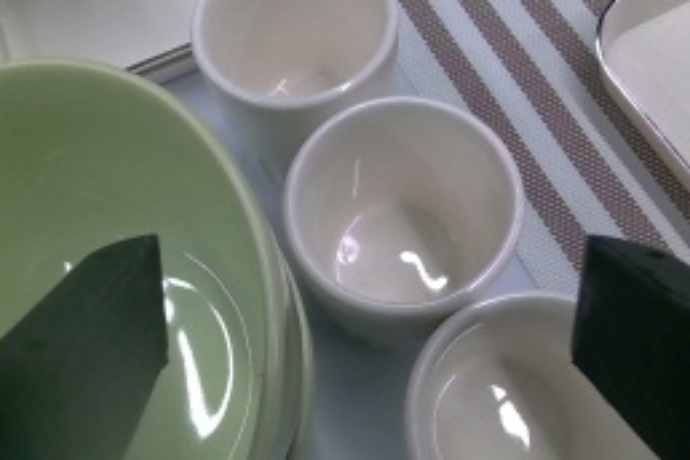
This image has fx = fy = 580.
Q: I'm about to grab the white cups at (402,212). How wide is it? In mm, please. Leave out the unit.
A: 63
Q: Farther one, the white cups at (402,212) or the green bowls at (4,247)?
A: white cups
